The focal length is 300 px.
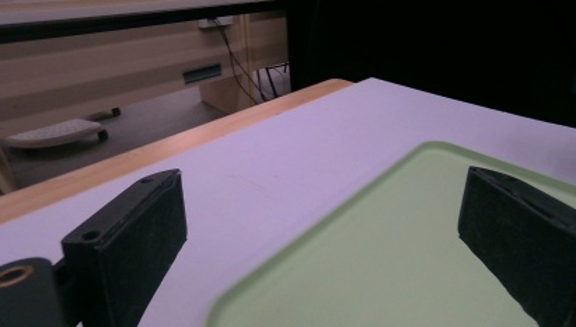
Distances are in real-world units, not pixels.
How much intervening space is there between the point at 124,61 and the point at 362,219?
1.244 meters

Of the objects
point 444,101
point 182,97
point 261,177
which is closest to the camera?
point 261,177

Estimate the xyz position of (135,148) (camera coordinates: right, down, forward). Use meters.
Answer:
(-0.750, -0.076, 1.486)

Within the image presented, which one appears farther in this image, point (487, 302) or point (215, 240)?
point (215, 240)

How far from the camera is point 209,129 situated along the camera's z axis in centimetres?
51.0

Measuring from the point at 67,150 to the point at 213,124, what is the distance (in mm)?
1325

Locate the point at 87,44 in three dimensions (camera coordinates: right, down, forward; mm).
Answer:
(-728, -434, 1093)

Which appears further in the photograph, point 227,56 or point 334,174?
point 227,56

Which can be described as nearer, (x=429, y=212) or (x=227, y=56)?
(x=429, y=212)

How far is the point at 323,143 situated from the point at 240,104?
1350mm

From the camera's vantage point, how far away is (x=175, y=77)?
138.0cm

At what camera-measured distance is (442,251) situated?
0.868 feet

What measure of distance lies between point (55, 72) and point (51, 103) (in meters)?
0.114

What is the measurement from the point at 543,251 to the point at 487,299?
20.2 centimetres

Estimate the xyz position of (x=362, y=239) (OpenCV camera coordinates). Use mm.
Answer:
(68, 69, 277)

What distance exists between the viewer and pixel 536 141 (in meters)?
0.430

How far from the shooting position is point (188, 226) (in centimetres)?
29.5

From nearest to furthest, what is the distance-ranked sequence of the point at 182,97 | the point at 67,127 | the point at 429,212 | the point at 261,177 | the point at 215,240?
the point at 215,240
the point at 429,212
the point at 261,177
the point at 67,127
the point at 182,97

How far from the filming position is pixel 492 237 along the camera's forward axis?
0.082m

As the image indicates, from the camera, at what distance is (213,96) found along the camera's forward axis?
6.210 feet

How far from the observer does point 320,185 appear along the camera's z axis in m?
0.348

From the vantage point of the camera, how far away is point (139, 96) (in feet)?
4.265

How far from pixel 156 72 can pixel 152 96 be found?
106 millimetres
